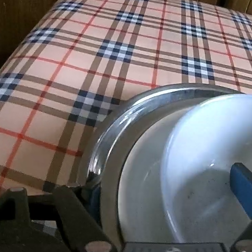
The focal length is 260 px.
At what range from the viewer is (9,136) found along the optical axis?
191mm

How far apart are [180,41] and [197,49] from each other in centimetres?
2.7

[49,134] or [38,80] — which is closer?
[49,134]

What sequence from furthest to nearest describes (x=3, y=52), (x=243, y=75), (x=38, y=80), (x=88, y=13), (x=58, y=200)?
(x=3, y=52), (x=88, y=13), (x=243, y=75), (x=38, y=80), (x=58, y=200)

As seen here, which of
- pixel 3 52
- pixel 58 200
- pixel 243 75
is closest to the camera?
pixel 58 200

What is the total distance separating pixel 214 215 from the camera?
0.138 m

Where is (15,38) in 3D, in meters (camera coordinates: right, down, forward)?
(-0.388, -0.286, 0.775)

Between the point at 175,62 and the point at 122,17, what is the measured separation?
0.127 meters

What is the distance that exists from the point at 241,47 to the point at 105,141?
288 millimetres

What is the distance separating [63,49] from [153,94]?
0.140 metres

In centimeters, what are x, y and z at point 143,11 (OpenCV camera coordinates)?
(2.3, -18.5, 38.5)

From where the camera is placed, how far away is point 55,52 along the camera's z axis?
275 millimetres

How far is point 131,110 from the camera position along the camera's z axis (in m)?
0.191

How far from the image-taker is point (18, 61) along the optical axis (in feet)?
0.843

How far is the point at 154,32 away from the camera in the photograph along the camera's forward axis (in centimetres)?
34.3

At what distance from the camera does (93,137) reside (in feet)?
0.565

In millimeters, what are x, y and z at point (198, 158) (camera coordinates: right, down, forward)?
(43, 19, 146)

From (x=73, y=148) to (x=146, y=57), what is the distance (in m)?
0.152

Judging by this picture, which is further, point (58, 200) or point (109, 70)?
point (109, 70)

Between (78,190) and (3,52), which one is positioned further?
(3,52)

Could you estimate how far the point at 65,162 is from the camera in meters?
0.189

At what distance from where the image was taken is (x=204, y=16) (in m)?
0.403

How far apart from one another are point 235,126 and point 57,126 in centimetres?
14.0
